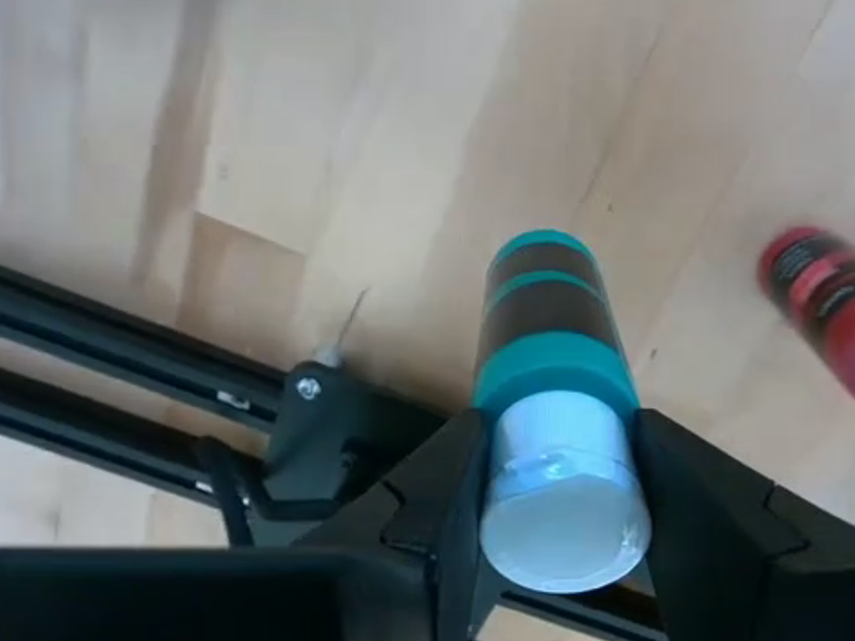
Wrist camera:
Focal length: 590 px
For my lab report, what is the width of the teal paint bottle? (Unit: inches) Round it.
1 in
Give me the range from the camera to the teal paint bottle. (Unit: inches) Round it.
4 in
